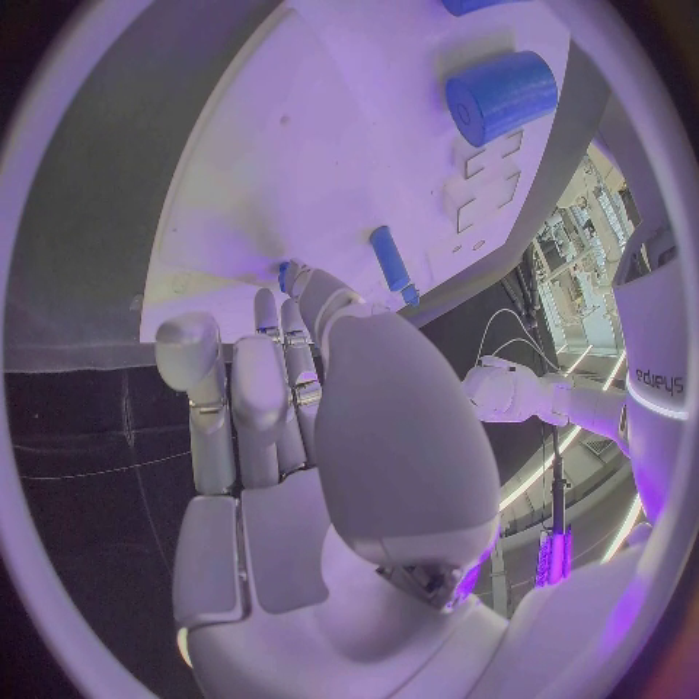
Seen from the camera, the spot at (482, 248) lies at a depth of 26 centimeters.
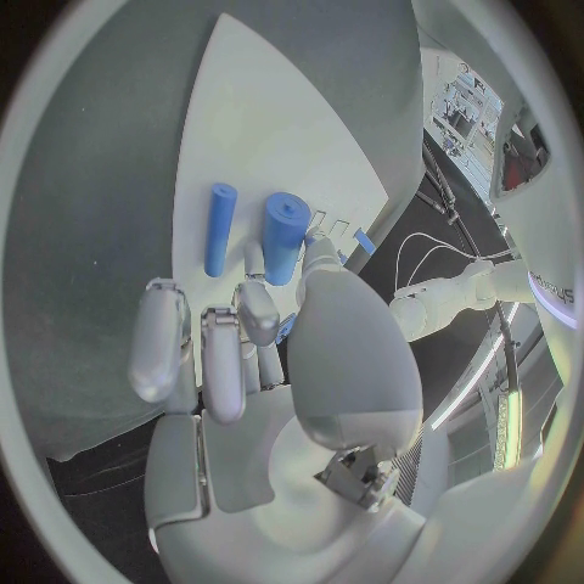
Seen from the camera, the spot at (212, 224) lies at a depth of 8 centimeters.
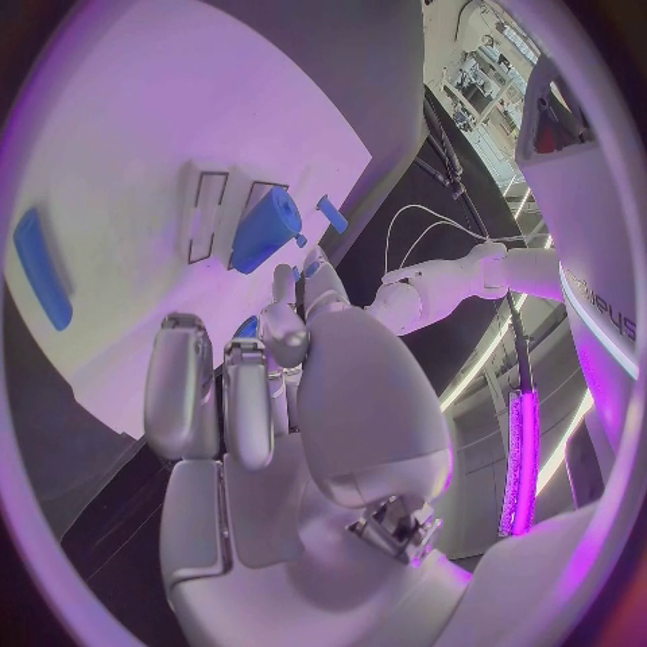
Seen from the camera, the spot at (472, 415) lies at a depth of 216 centimeters.
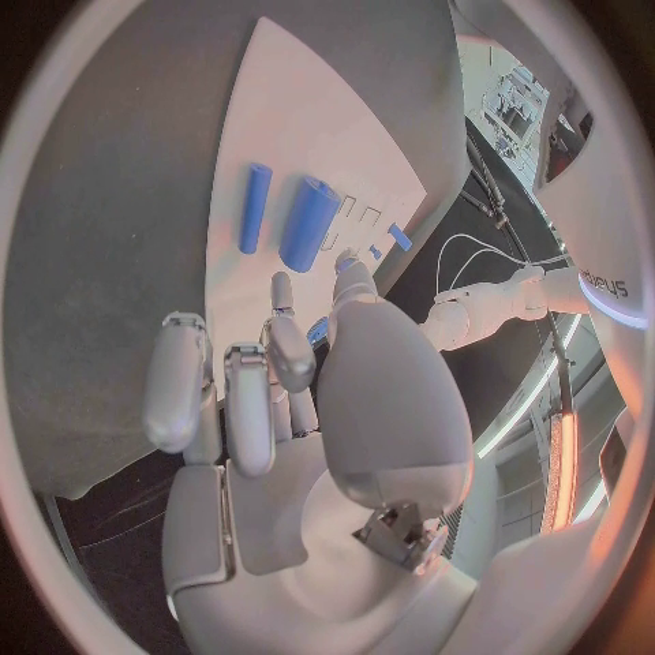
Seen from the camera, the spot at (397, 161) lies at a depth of 18 centimeters.
